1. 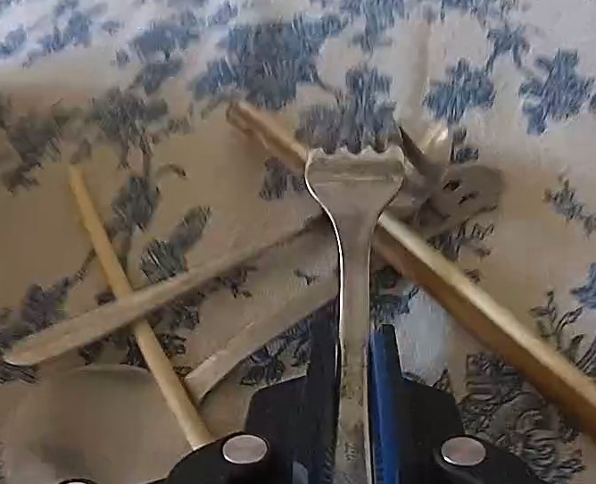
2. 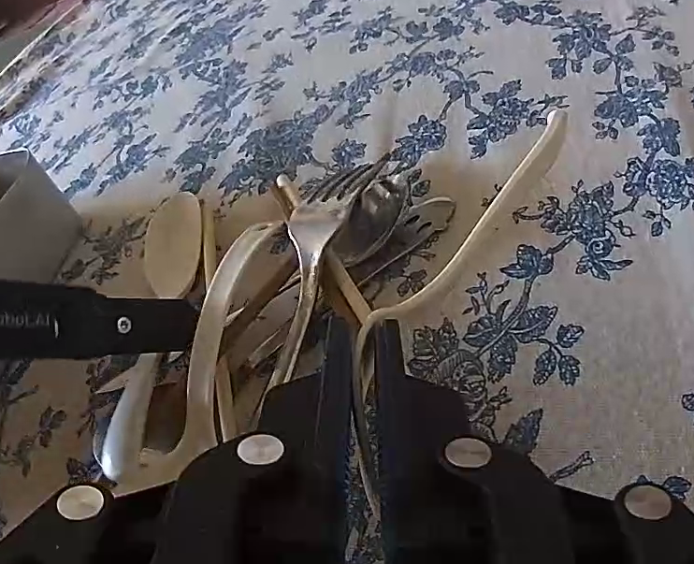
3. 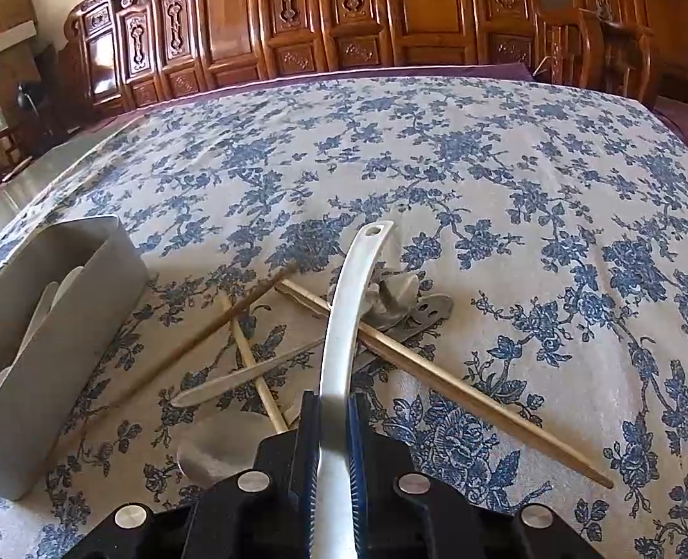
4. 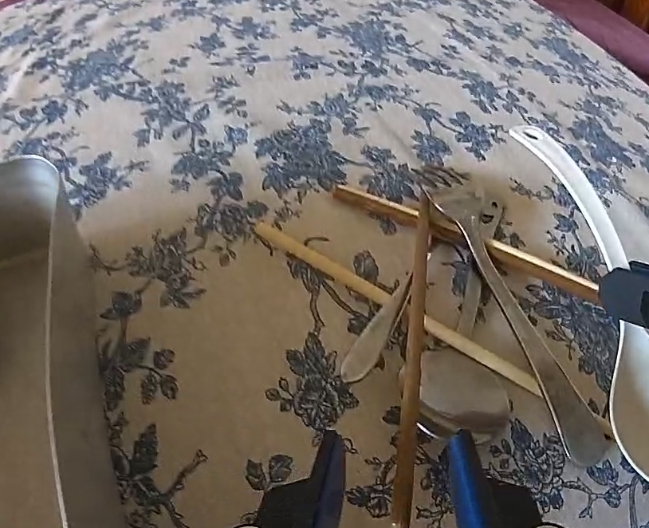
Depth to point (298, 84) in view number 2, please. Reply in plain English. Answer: Estimated at 32.6 centimeters.
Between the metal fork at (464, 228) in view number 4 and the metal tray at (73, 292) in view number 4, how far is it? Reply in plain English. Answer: Around 16.5 centimeters, point to point.
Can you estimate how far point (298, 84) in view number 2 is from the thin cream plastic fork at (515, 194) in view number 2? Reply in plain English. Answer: That's roughly 16.8 centimeters.
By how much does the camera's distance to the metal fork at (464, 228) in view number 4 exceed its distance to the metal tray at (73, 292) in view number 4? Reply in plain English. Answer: My estimate is 6.1 centimeters.
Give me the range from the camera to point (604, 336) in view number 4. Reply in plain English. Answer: It's about 19.9 centimeters away.
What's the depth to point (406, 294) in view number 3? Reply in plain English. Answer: The depth is 20.3 centimeters.
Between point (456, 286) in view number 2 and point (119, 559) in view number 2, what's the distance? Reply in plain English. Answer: Estimated: 15.1 centimeters.
